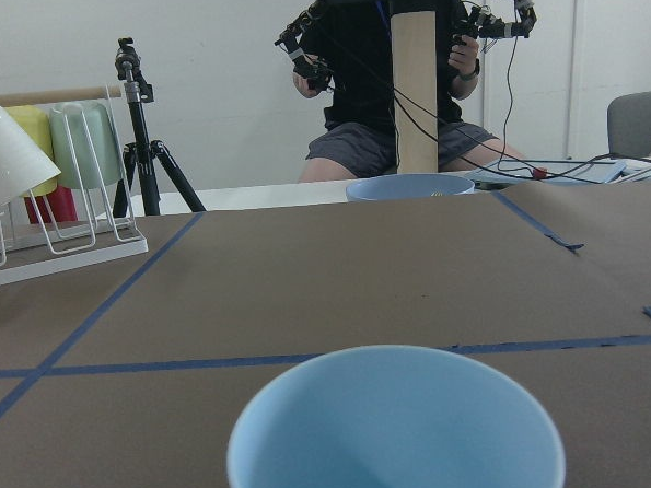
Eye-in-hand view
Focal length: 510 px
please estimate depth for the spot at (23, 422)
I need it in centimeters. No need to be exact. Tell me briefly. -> The spot at (23, 422) sits about 28 cm away.
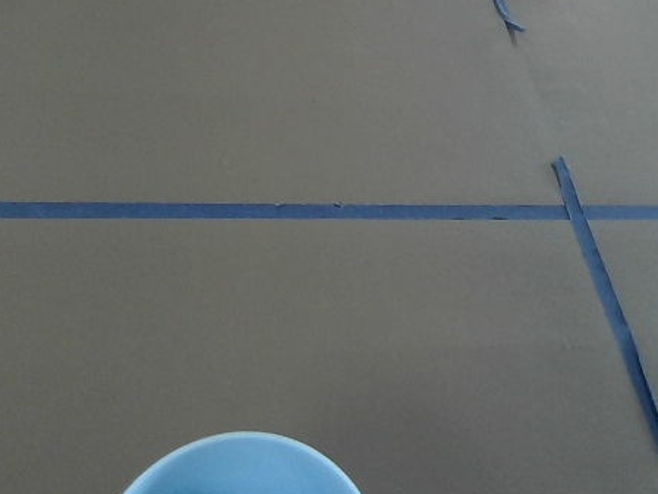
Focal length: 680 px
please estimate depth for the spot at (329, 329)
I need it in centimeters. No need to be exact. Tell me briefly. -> The spot at (329, 329) sits about 31 cm away.
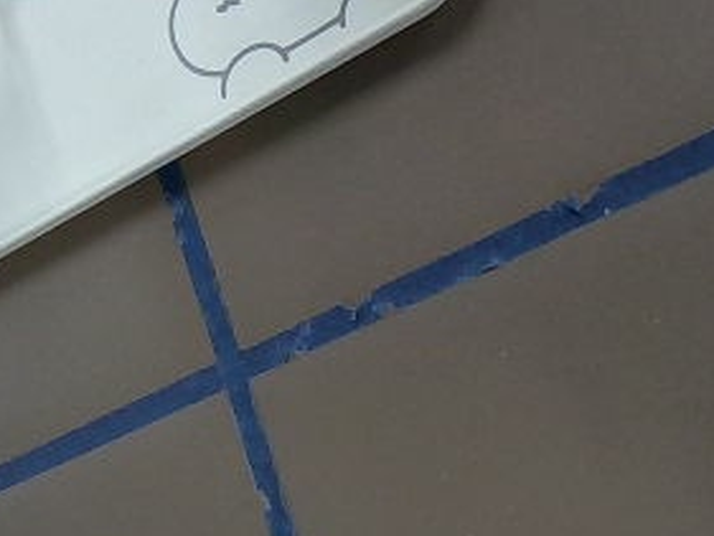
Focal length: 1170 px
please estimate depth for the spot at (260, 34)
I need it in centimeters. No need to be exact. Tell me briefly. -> The spot at (260, 34) sits about 40 cm away.
